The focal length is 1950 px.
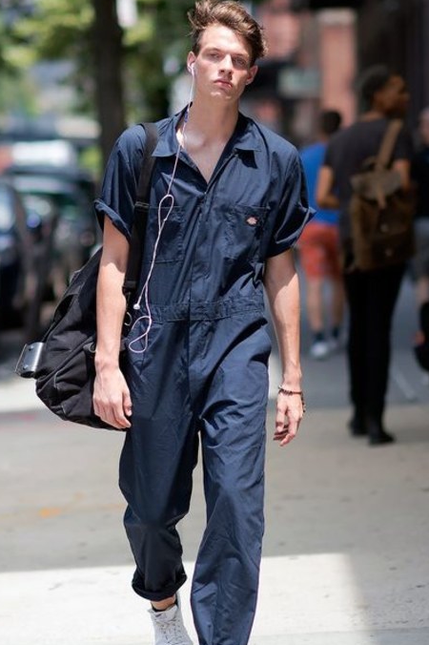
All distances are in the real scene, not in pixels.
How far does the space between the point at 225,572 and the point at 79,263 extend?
1891 centimetres

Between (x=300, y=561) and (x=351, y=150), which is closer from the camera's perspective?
(x=300, y=561)

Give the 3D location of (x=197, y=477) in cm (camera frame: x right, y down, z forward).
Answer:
(-8, 77, 963)

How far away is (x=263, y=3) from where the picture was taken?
1325 inches

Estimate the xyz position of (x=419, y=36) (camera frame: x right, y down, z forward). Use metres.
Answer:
(2.91, -4.05, 27.64)

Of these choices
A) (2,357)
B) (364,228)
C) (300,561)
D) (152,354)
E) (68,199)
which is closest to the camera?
(152,354)

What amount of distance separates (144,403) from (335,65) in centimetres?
4234

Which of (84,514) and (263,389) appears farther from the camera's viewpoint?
(84,514)

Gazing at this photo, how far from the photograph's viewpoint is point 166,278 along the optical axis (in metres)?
5.19

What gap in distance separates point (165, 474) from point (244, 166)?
0.85m

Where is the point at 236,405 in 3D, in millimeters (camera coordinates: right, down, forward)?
(59, 220, 5137)

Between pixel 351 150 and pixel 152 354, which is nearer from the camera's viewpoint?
pixel 152 354

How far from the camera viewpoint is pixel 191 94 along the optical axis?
528 centimetres

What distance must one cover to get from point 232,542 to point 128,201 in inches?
37.4

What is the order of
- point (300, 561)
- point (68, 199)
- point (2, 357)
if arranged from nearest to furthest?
point (300, 561), point (2, 357), point (68, 199)

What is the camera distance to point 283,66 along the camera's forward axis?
2030 inches

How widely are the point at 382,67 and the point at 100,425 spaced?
18.2 ft

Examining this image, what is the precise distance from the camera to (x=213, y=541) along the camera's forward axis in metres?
5.16

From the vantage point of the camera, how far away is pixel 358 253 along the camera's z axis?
9817mm

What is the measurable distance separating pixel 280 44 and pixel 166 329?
61604 millimetres

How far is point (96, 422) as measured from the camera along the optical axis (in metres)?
5.24

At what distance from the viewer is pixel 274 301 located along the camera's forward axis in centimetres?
536

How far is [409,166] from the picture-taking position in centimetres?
1014
